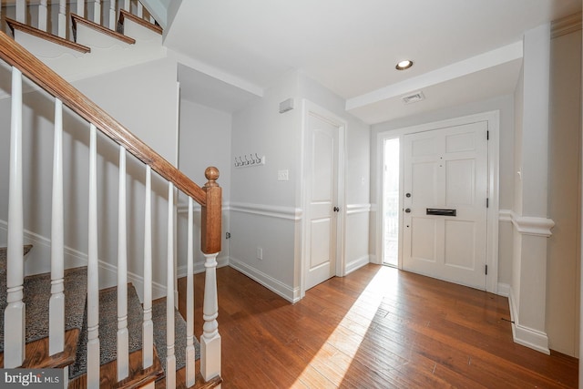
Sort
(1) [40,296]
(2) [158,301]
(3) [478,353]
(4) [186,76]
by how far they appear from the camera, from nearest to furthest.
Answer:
(1) [40,296], (3) [478,353], (2) [158,301], (4) [186,76]

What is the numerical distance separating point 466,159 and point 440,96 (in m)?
0.84

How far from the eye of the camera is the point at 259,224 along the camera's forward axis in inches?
106

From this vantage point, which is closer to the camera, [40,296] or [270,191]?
[40,296]

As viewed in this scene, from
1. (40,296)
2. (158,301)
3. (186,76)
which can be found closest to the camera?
(40,296)

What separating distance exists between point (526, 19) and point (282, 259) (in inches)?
109

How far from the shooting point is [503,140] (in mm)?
2387

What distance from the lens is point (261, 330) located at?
1733 millimetres

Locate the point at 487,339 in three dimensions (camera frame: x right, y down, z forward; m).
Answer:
(1.50, 1.11, 1.64)

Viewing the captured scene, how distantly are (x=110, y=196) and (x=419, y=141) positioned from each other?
139 inches

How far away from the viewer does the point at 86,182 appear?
1.71 m

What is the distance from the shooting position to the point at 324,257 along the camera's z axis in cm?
269

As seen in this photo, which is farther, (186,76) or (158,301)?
(186,76)

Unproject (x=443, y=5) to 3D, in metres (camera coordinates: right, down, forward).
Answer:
(1.03, -1.28, 1.46)

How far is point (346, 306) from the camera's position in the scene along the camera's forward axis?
2.12 metres

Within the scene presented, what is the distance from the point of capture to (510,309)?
6.70ft

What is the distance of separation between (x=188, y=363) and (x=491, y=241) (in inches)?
123

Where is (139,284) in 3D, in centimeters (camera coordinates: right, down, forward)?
(-124, 74, 176)

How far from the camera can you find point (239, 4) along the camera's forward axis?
1515mm

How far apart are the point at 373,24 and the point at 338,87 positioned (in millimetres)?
925

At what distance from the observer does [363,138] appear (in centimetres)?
326

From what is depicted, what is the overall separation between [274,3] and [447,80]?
1.77 metres

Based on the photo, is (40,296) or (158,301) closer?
(40,296)
